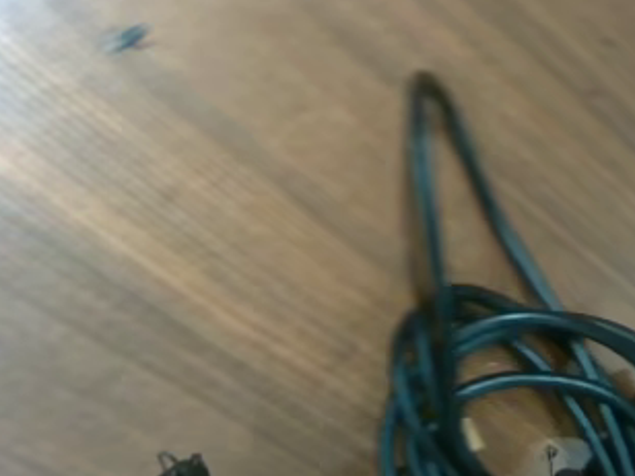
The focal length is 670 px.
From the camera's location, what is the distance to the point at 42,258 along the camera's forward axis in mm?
198

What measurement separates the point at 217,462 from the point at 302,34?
0.455 ft

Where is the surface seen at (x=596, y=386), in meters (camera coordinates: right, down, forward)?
(0.098, 0.052, 0.224)

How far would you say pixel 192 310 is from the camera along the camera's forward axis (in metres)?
0.209

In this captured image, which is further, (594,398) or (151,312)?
(594,398)

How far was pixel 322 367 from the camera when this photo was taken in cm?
22.0

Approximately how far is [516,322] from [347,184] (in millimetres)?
75

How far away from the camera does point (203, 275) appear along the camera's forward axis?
210mm

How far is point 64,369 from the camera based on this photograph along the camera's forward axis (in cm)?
19.9

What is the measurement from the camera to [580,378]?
0.746ft

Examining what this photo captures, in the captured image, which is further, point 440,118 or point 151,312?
point 440,118

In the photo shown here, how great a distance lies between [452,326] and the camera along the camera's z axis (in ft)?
0.736

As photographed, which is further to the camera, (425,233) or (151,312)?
(425,233)

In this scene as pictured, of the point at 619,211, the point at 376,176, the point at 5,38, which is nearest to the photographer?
the point at 5,38

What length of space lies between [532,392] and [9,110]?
0.195 m

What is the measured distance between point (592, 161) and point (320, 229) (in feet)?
0.368

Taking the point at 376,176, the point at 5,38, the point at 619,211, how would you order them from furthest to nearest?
1. the point at 619,211
2. the point at 376,176
3. the point at 5,38

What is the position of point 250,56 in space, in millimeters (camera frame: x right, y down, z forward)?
(-20, -57, 215)

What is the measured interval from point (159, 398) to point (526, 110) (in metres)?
0.161

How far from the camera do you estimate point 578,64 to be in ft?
0.815

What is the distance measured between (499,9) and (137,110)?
13.2cm

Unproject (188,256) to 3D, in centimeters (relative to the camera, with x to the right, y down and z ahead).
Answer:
(-3.9, 0.6, 20.9)

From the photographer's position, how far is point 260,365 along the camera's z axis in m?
0.214
